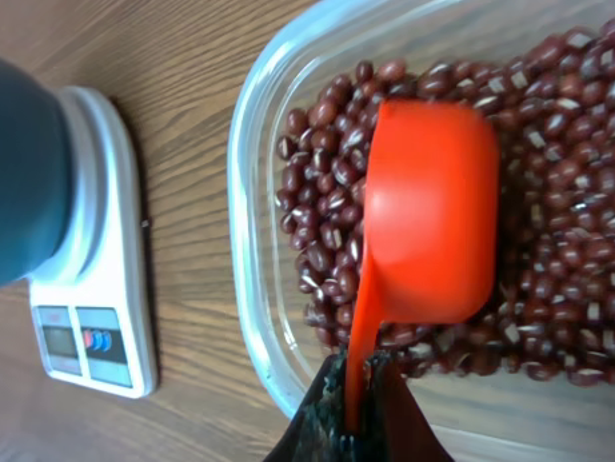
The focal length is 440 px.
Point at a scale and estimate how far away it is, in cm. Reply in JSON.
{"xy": [87, 283], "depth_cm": 29.7}
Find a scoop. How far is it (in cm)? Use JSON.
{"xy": [431, 186], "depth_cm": 9.5}
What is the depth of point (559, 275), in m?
0.116
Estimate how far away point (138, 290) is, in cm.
28.1
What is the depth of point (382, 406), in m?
0.069
